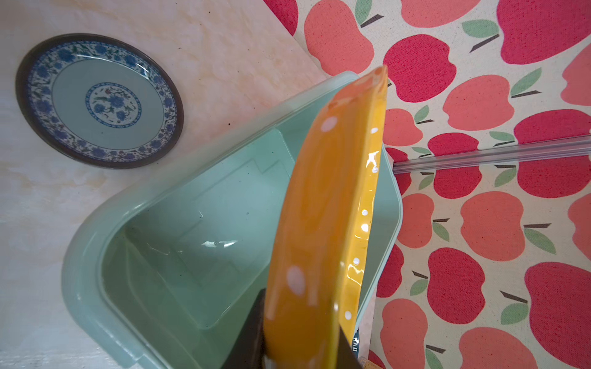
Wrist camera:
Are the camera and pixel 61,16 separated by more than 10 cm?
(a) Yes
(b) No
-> a
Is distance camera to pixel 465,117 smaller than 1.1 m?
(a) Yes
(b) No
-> a
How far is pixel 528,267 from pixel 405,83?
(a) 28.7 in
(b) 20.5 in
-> b
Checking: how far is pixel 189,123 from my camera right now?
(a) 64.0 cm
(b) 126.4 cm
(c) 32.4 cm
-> c
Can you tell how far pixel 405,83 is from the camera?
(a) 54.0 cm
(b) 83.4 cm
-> a
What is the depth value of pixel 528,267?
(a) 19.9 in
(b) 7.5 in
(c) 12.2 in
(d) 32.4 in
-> a
